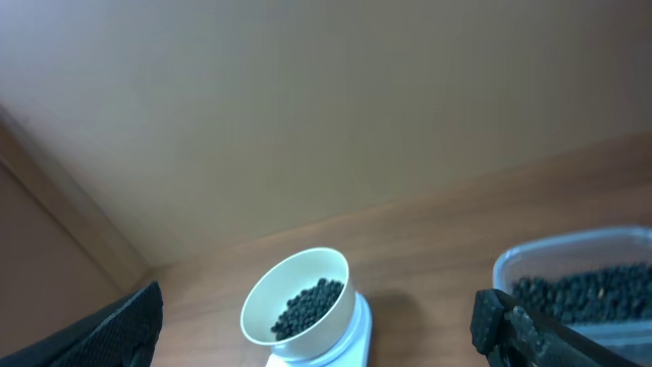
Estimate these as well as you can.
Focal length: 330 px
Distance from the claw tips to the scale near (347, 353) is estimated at 38cm.
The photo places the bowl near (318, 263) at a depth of 52cm.
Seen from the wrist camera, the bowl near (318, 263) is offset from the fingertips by 1cm left.
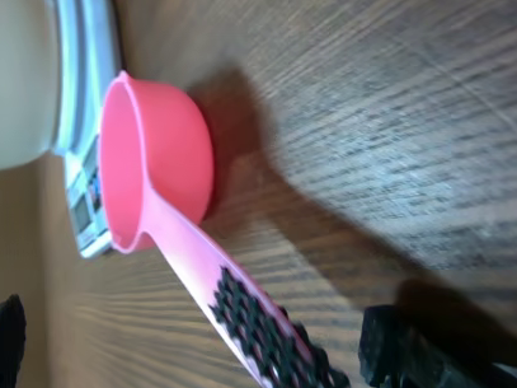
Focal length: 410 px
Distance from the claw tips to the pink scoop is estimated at 7cm.
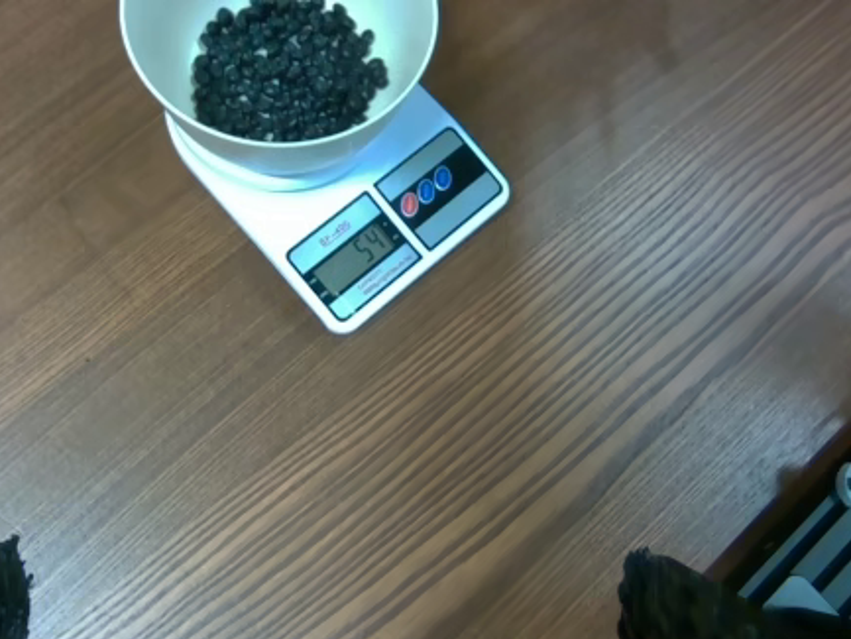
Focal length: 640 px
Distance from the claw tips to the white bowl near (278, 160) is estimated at 28cm.
